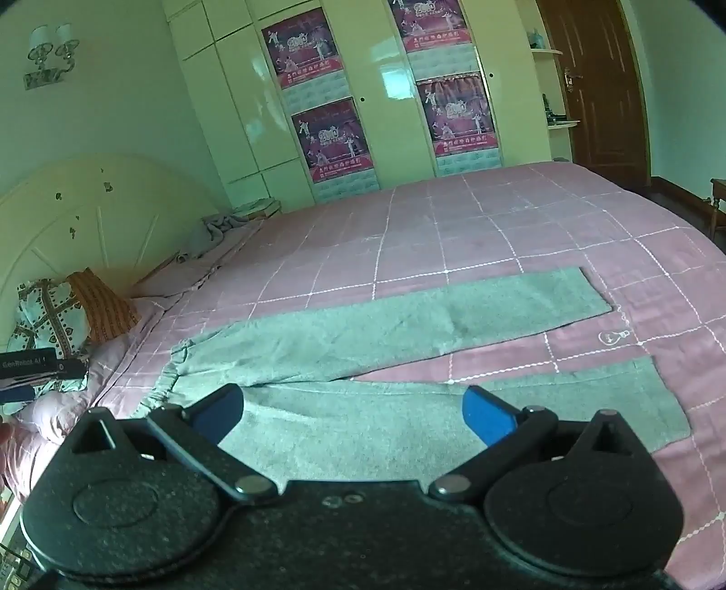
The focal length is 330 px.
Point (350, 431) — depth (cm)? 40.5 centimeters
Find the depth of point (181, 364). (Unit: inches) 26.0 inches
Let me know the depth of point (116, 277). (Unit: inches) 45.5 inches
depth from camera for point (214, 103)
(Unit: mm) 1719 millimeters
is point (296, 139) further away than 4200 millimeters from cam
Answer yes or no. No
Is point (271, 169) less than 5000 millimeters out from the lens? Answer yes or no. Yes
